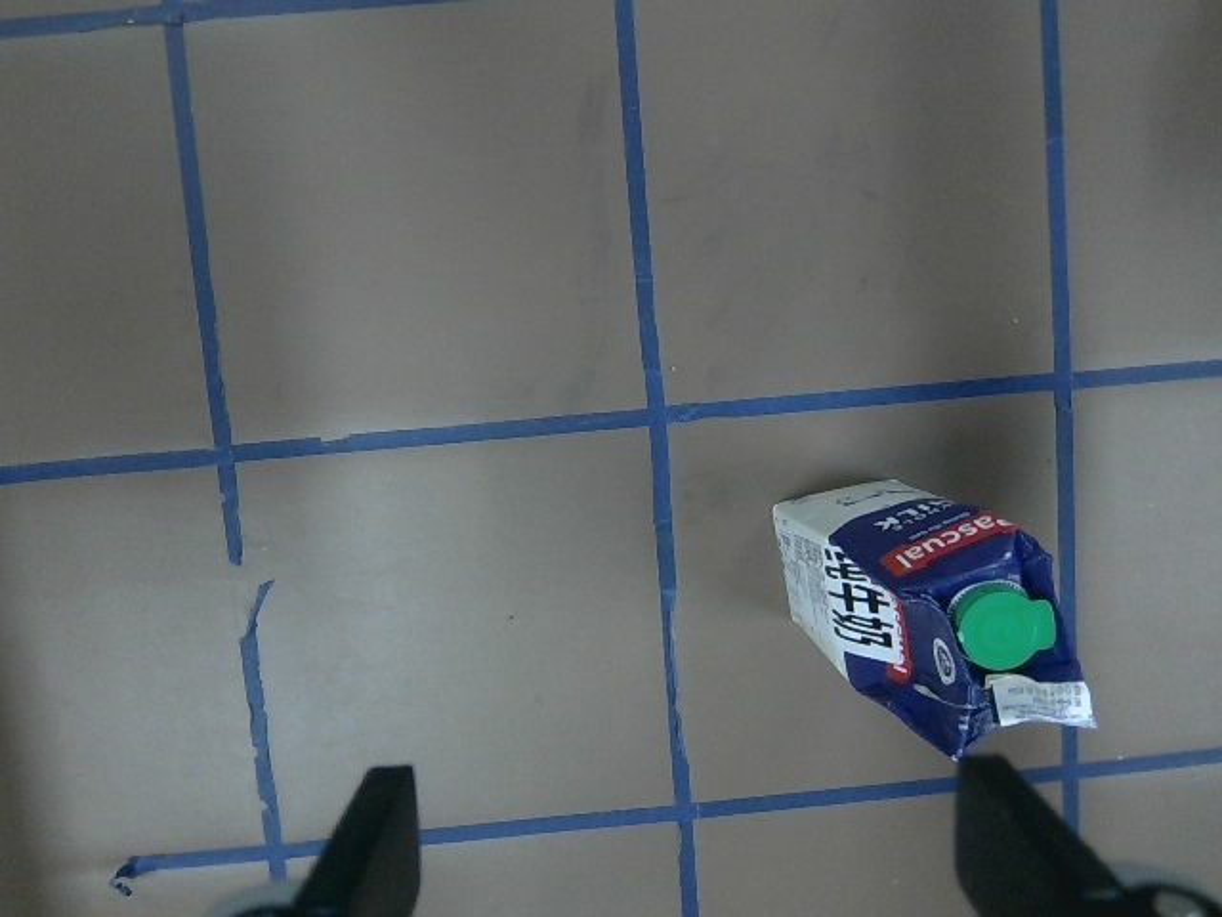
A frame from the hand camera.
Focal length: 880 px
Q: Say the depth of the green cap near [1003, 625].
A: 32.8cm or so.
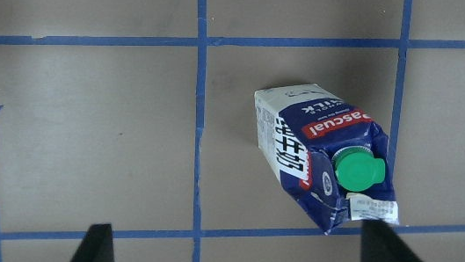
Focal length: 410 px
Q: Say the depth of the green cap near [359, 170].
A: 29.5cm or so.
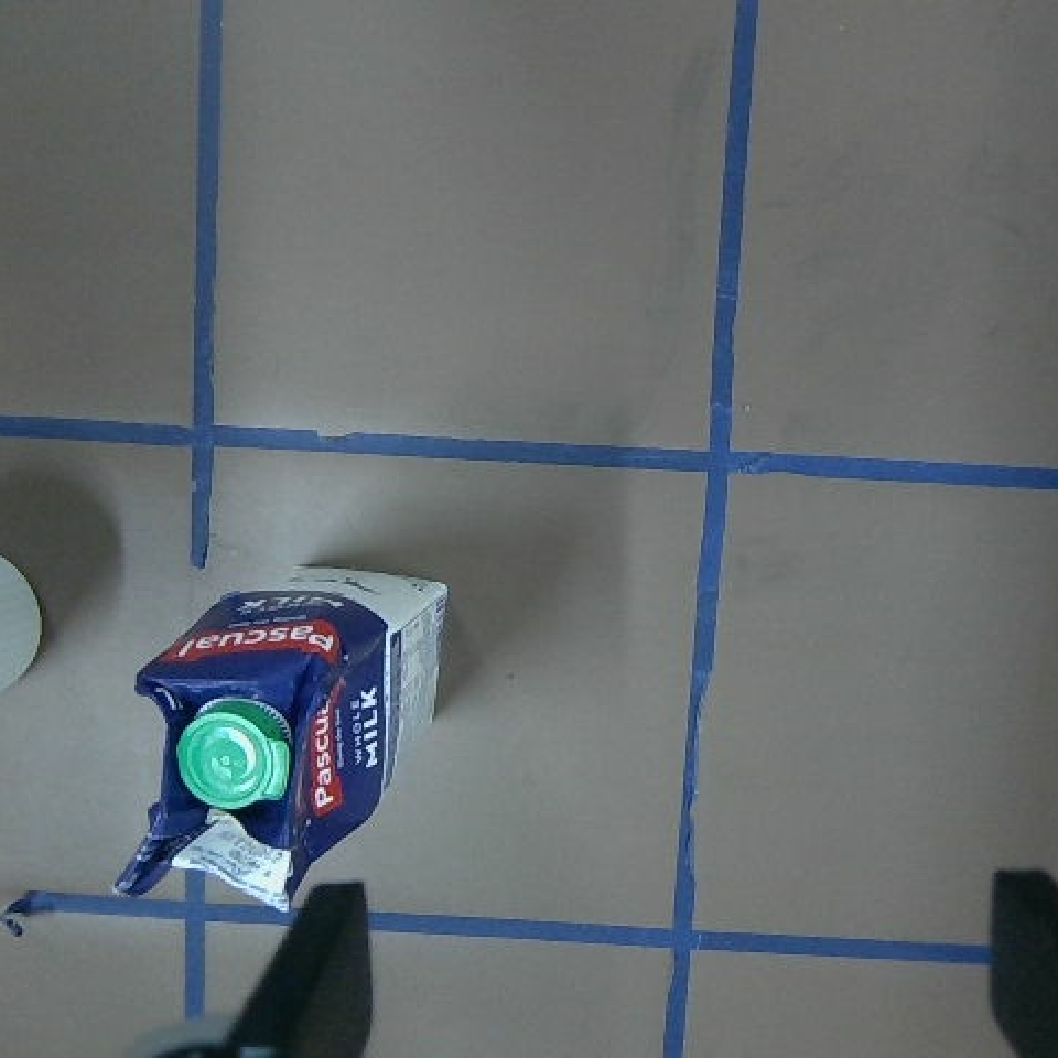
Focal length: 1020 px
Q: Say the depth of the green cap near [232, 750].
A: 30.4cm or so.
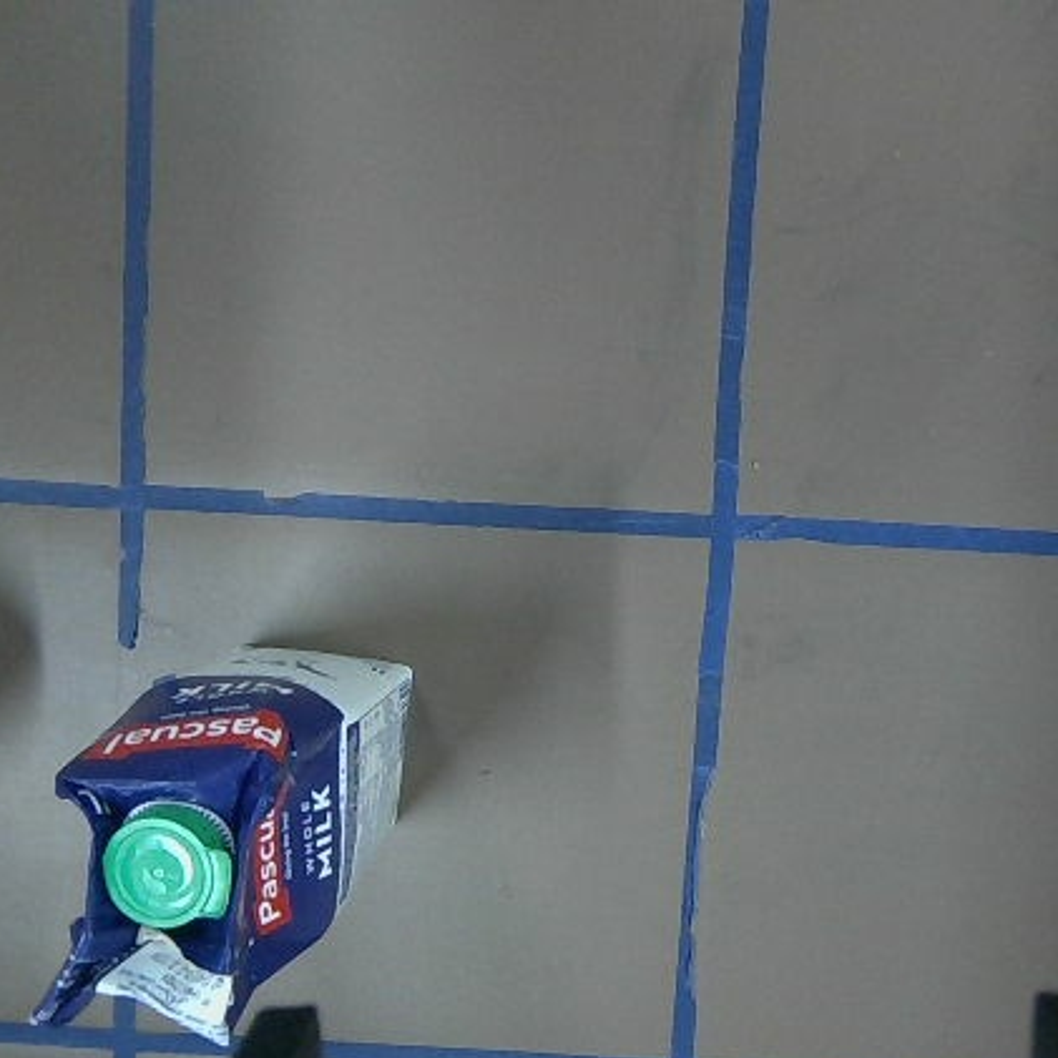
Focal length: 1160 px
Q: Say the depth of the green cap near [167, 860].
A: 30.2cm or so.
